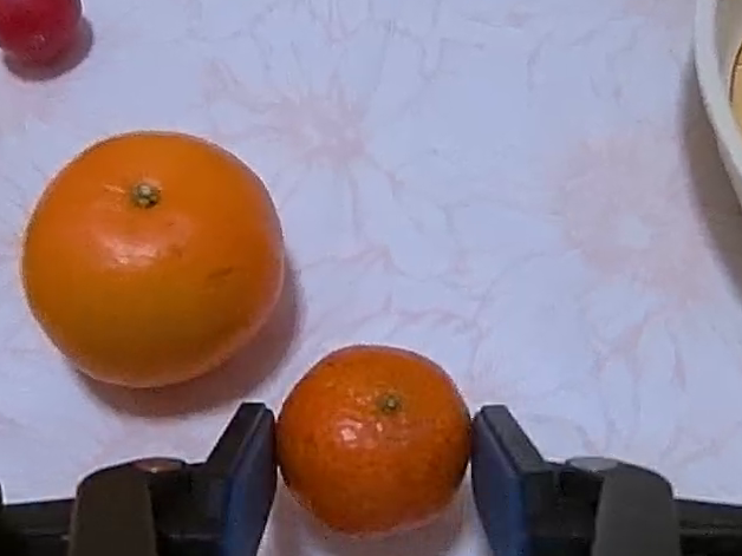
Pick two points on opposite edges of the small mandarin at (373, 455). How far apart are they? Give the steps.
Actual size ≈ 3.2 cm
Opposite edges: (373, 345), (373, 535)
Size in the image = 535 − 345 = 190 px
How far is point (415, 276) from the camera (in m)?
0.218
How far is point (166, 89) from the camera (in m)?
0.251
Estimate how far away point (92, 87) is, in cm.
25.1
